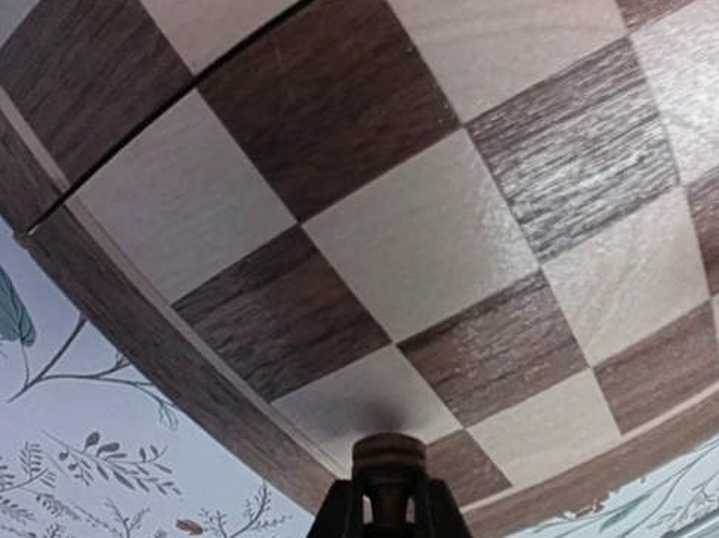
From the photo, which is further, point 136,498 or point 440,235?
point 136,498

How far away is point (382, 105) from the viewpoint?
0.072m

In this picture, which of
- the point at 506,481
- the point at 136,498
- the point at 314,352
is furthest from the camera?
the point at 136,498

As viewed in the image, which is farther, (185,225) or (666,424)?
(666,424)

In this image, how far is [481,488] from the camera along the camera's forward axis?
4.69 inches

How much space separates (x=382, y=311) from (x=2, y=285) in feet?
0.368

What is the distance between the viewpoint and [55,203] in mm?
80

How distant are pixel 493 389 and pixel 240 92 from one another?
0.075 metres

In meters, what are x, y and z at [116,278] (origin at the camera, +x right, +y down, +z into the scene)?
(-0.046, 0.002, 0.088)

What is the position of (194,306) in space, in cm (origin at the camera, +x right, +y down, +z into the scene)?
(-3.1, 0.7, 9.1)

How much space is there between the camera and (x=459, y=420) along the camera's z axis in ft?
0.346

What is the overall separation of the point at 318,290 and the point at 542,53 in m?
0.054

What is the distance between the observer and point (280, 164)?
77 millimetres

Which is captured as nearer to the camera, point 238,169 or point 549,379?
point 238,169

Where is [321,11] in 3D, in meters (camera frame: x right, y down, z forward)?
(-0.006, -0.036, 0.065)

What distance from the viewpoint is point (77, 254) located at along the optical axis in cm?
8.6

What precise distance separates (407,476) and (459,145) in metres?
0.062

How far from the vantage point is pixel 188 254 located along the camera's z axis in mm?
85

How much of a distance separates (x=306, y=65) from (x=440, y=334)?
0.053m

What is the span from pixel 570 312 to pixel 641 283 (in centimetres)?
1.6

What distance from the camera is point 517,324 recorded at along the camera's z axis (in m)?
0.092

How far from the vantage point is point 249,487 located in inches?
6.30

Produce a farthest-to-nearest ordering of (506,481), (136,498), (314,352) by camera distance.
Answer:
(136,498) → (506,481) → (314,352)
